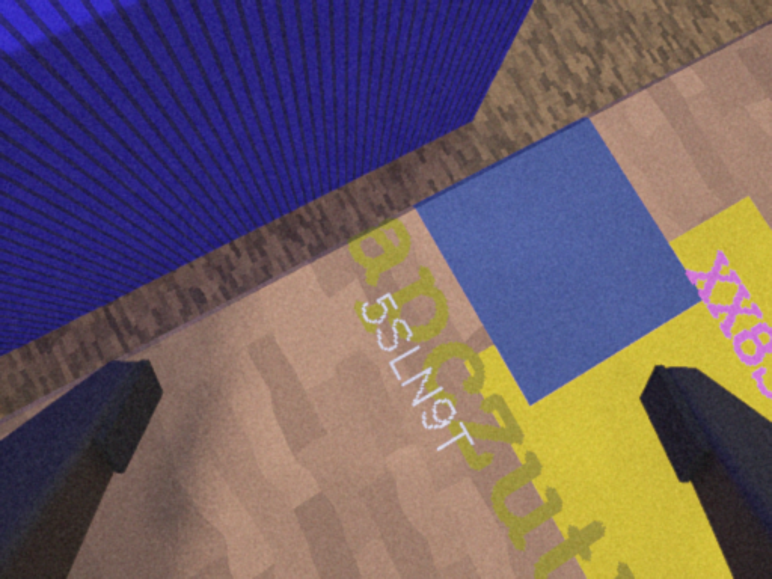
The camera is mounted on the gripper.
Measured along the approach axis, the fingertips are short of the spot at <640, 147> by 10.6cm.
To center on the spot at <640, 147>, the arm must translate right.
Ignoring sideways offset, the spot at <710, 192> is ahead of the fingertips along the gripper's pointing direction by 9.6cm.
